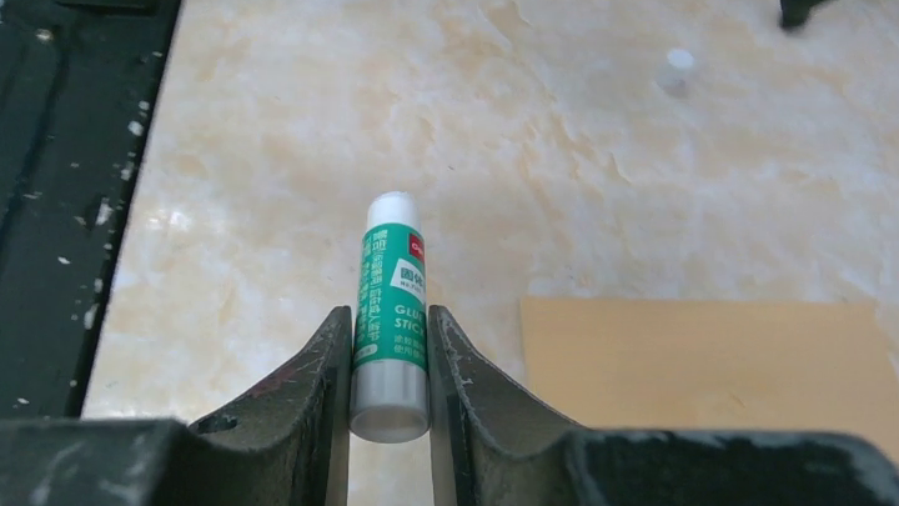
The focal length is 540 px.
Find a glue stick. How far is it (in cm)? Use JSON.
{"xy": [390, 379], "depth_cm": 12.3}
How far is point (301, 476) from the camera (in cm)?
6.8
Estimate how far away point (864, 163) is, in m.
0.38
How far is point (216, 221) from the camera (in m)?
0.32
